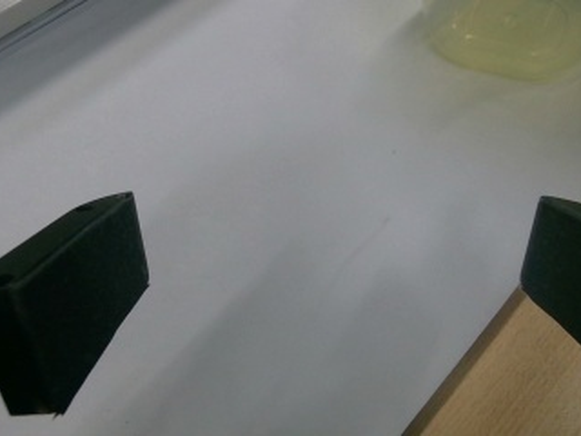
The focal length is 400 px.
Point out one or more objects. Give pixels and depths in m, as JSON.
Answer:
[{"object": "wooden strip", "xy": [558, 382], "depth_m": 0.121}]

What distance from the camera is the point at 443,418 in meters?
0.119

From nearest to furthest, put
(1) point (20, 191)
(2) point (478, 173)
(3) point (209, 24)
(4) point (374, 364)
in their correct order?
1. (4) point (374, 364)
2. (2) point (478, 173)
3. (1) point (20, 191)
4. (3) point (209, 24)

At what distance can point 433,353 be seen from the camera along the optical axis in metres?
0.116

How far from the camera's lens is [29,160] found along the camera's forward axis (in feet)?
0.558

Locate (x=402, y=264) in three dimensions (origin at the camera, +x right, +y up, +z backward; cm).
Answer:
(3.7, -1.5, -13.0)

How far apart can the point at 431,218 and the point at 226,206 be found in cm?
7.4

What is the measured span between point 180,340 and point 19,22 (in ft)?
0.604

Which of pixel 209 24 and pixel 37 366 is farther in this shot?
pixel 209 24

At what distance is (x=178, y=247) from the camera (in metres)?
0.142

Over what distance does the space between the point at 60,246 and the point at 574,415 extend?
14.5 centimetres

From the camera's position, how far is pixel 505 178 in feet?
0.459

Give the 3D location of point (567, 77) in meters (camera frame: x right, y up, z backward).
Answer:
(0.115, 0.059, -0.158)

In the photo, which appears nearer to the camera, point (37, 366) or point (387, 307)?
point (37, 366)

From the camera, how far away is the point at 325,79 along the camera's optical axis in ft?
0.565

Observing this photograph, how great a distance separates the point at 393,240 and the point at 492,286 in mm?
34

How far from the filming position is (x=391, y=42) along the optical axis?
178 millimetres

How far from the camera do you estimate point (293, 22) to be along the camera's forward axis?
0.630 feet
